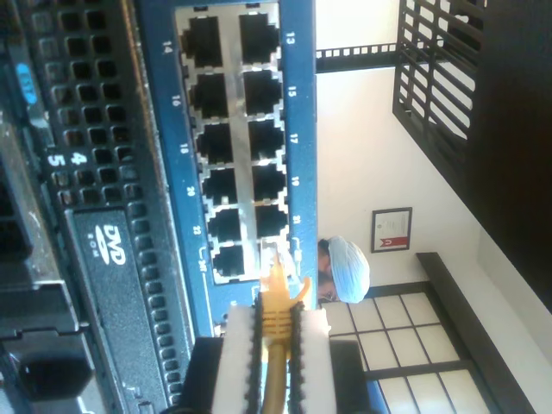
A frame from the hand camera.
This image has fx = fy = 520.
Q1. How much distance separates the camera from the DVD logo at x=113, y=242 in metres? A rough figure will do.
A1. about 0.15 meters

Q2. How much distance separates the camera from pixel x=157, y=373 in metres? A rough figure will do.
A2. about 0.18 meters

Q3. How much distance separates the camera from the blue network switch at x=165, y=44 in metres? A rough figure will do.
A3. about 0.13 meters

